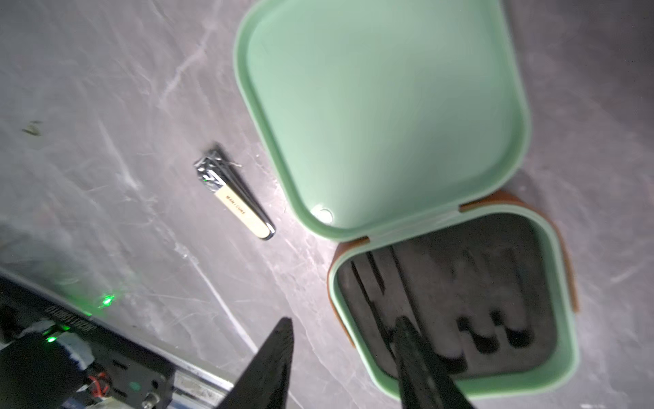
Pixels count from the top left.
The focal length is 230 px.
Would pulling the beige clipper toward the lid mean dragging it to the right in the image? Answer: Yes
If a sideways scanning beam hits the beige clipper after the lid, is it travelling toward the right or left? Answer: Left
